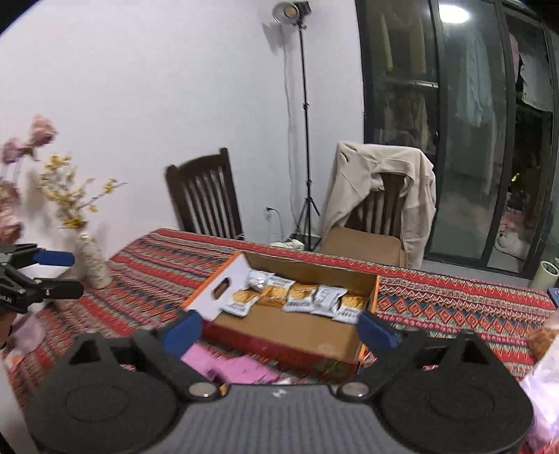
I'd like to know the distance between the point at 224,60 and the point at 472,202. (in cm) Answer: 203cm
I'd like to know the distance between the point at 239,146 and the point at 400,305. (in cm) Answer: 116cm
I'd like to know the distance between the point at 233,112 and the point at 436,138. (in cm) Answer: 141cm
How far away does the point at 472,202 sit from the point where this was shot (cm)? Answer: 166cm
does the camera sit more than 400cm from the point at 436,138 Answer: No
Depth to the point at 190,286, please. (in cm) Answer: 62cm
